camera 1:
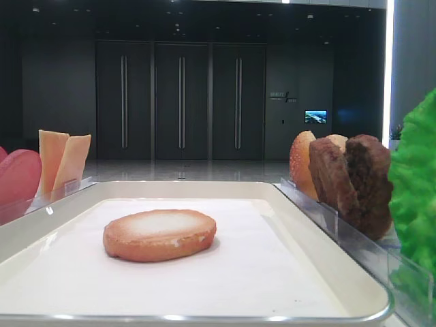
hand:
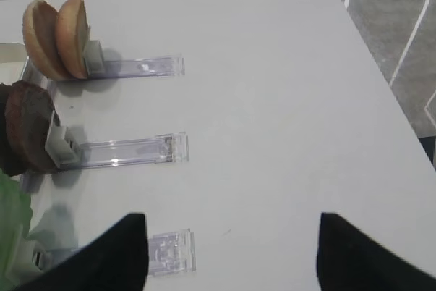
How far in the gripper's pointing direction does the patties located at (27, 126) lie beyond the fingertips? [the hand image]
21.5cm
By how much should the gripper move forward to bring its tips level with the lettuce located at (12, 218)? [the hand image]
15.4cm
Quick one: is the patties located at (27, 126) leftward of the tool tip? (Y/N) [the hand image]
Y
